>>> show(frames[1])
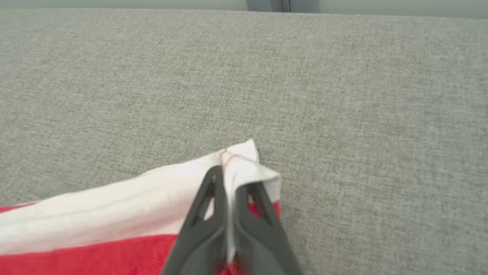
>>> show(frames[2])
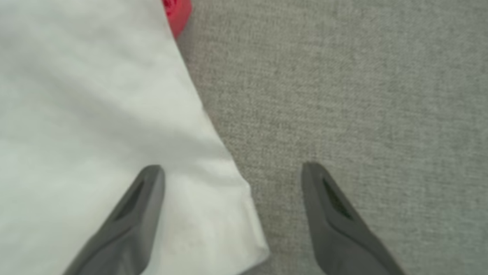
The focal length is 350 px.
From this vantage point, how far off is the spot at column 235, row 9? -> Roughly 12.7 centimeters
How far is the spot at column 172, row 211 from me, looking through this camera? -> Roughly 9.9 centimeters
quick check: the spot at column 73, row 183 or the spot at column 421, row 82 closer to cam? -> The spot at column 73, row 183
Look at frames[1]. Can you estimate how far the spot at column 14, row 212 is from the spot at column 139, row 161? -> Roughly 6.0 centimeters
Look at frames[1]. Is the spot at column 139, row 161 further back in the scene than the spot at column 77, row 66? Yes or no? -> No
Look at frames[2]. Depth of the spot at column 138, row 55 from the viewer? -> Roughly 8.7 centimeters
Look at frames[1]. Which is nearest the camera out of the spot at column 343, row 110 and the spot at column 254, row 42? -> The spot at column 343, row 110
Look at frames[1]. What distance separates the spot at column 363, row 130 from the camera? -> Roughly 15.2 centimeters
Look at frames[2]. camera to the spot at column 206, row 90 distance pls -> Roughly 11.4 centimeters
